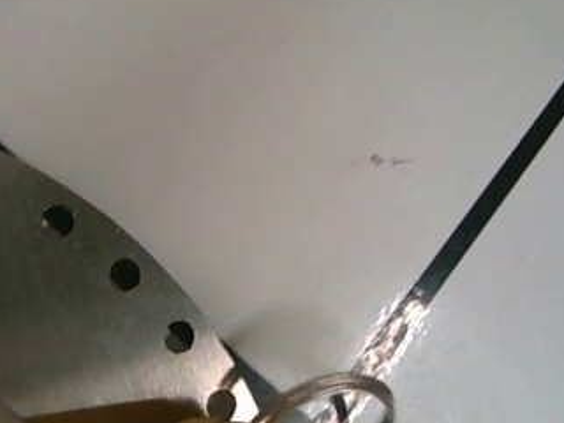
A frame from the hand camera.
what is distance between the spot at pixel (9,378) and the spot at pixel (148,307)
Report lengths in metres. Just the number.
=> 0.02
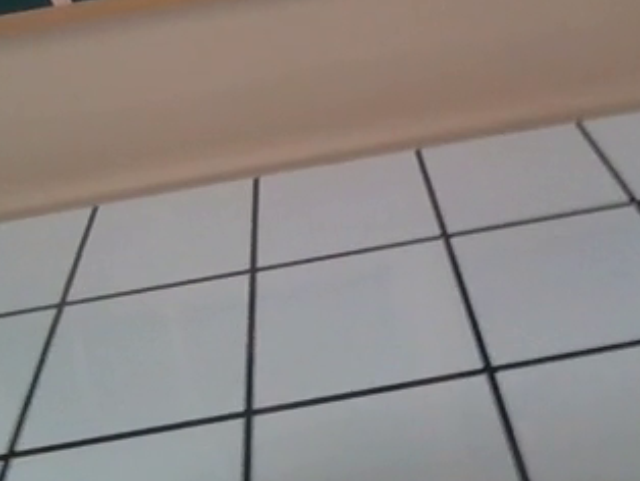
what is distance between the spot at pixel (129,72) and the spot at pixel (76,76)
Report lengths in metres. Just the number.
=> 0.03
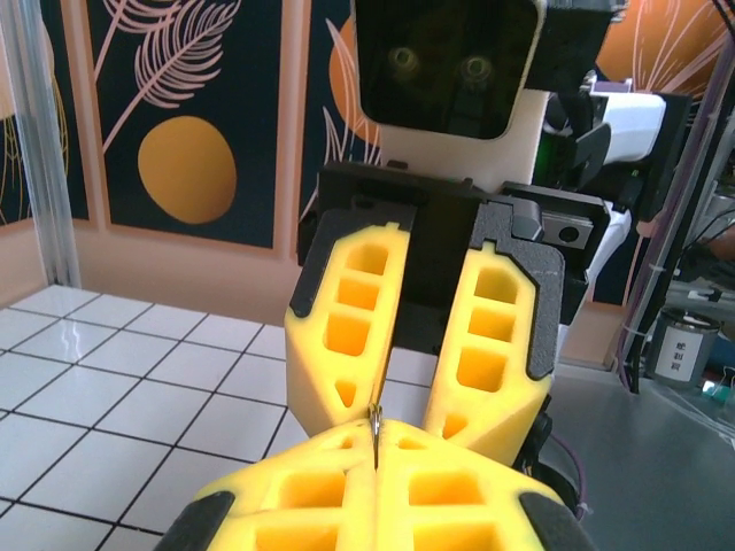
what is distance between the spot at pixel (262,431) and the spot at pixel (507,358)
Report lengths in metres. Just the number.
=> 0.49
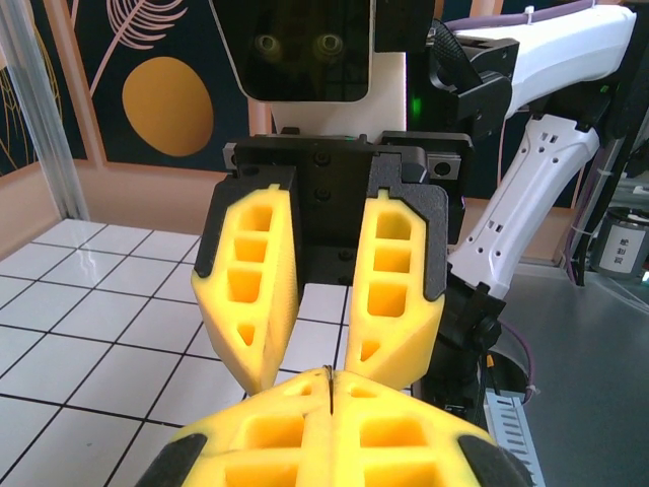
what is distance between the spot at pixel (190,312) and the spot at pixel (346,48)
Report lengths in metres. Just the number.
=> 0.55
